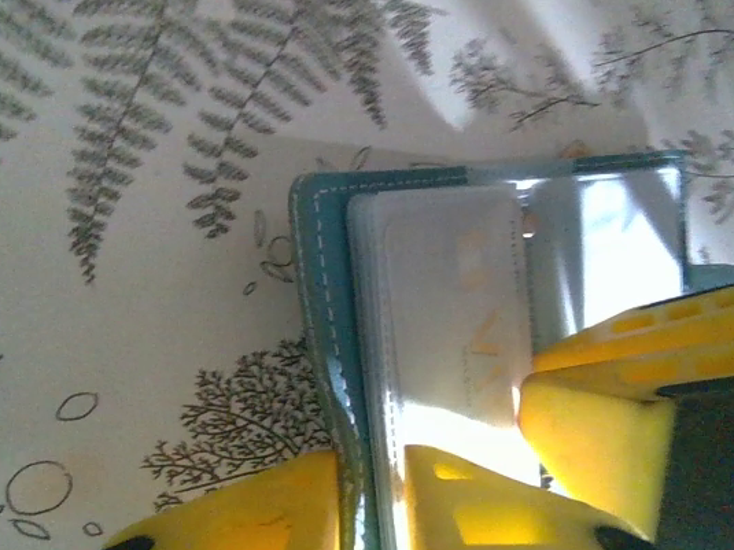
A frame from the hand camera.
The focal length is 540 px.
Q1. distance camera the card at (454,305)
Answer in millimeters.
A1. Estimated at 111 millimeters.

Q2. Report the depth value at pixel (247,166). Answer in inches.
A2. About 4.0 inches.

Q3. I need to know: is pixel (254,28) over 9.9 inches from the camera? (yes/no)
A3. no

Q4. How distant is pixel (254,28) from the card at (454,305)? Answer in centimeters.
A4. 6.7 centimeters

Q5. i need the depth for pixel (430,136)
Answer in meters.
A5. 0.127 meters, roughly.

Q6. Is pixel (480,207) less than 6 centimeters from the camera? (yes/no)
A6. no

